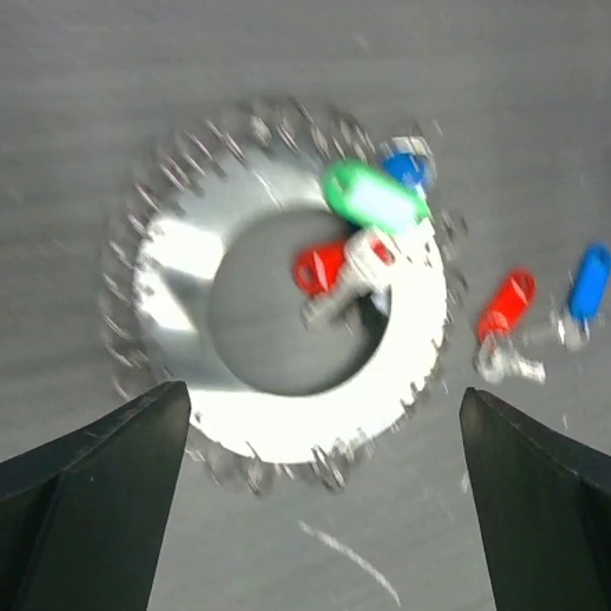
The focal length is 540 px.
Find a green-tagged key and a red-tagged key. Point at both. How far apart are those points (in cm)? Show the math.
Green-tagged key: pixel (362, 194), depth ≈ 23.2 cm
Red-tagged key: pixel (516, 293), depth ≈ 29.6 cm
Difference in the image plane ≈ 9.5 cm
Depth difference = 29.6 − 23.2 = 6.4 cm
Distance = √(difference in the image plane² + depth difference²) = √(9.5² + 6.4²) = 11.5 cm
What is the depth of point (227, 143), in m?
0.224
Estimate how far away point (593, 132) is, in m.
0.310
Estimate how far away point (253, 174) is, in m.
0.230
